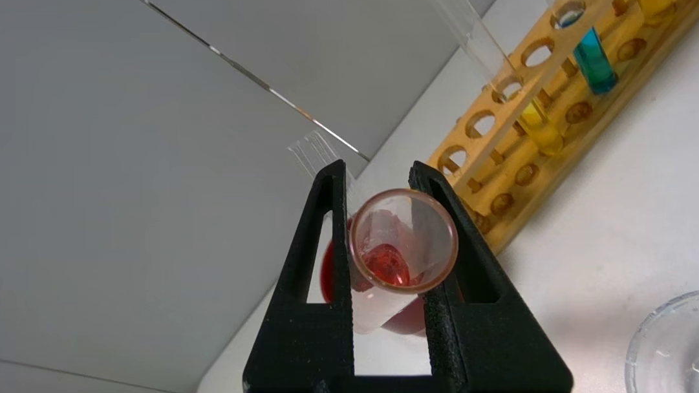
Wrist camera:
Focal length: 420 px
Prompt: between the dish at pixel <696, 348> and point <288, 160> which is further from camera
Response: Point <288, 160>

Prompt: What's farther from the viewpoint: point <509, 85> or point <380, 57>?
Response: Point <380, 57>

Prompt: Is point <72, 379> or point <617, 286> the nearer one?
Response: Point <617, 286>

